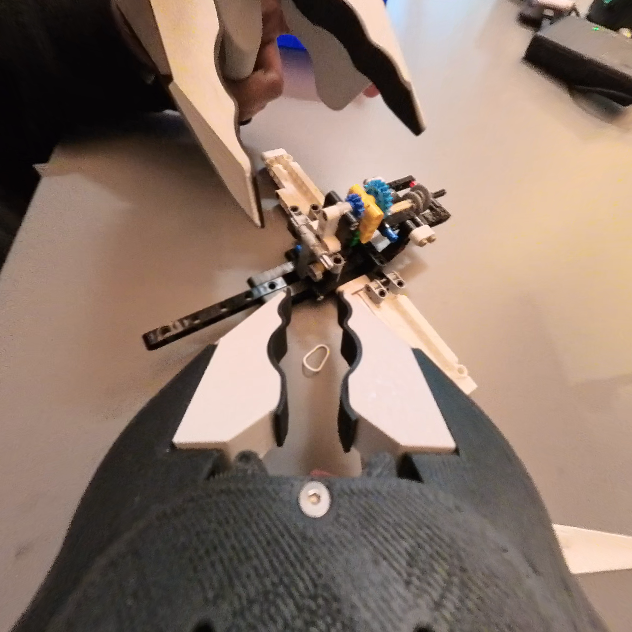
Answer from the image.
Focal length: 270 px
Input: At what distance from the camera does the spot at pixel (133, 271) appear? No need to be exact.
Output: 19 centimetres
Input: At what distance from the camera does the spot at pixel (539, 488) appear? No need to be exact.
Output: 15 centimetres
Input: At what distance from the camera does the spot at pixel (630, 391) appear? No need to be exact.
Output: 17 centimetres
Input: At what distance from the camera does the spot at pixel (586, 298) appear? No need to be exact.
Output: 19 centimetres
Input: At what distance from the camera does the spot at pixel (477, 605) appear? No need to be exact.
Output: 4 centimetres
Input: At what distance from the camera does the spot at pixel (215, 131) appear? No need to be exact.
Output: 11 centimetres
